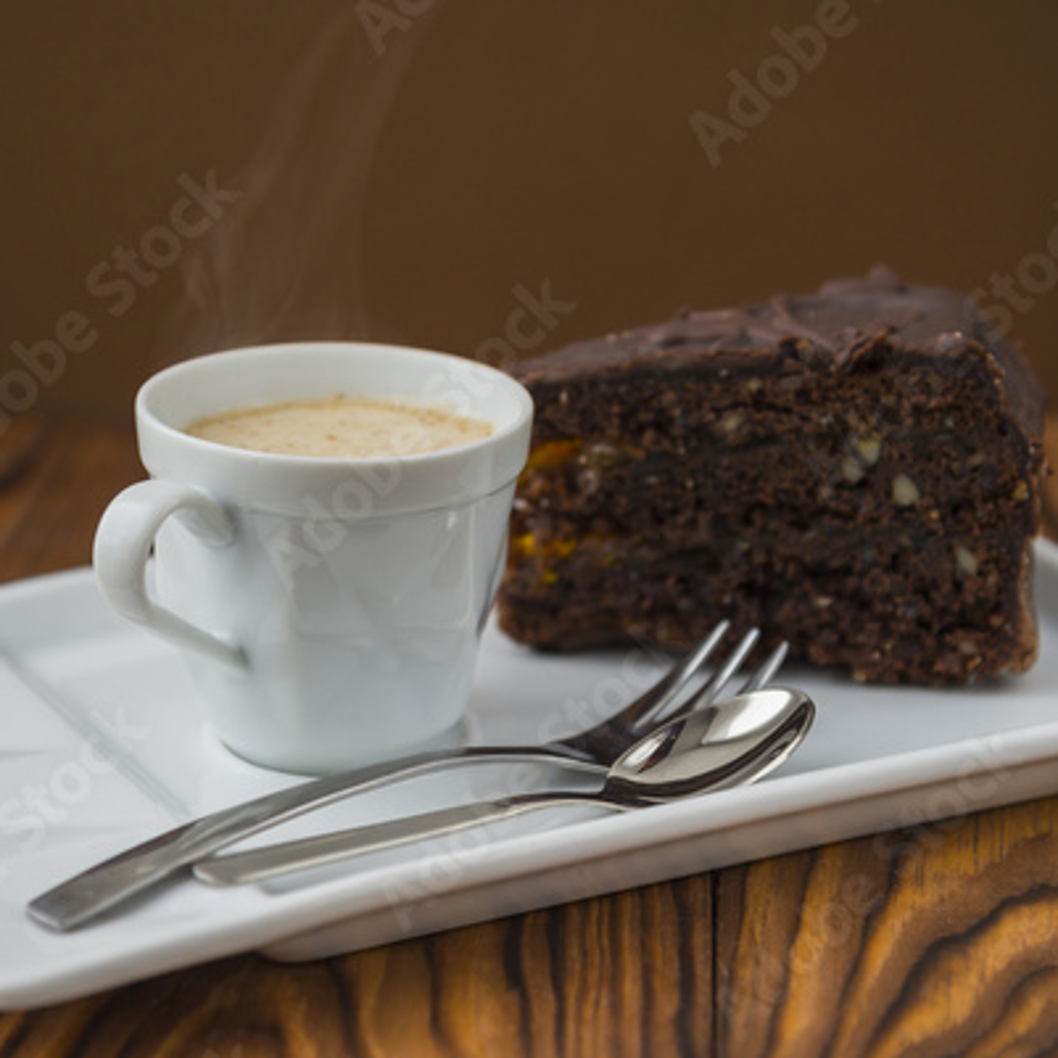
From the viewpoint of this photo, the metal fork is 17 inches away.
The picture puts the white coffee cup at a depth of 17 inches.
Looking through the camera, the spot at pixel <280, 544> is about 17 inches away.
The distance between the lens and the chocolate cake slice is 19 inches.
In this image, the depth of the metal spoon is roughly 17 inches.
